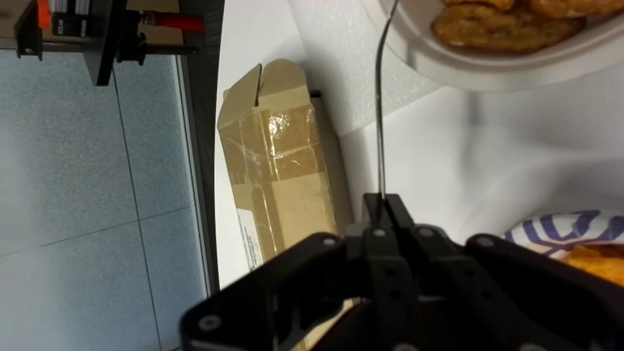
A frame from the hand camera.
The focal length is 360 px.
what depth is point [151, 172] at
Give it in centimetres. 204.8 centimetres
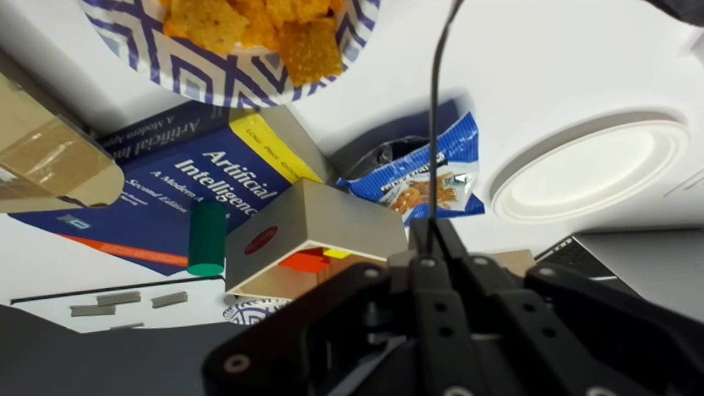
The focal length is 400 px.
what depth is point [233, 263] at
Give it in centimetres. 38.8 centimetres
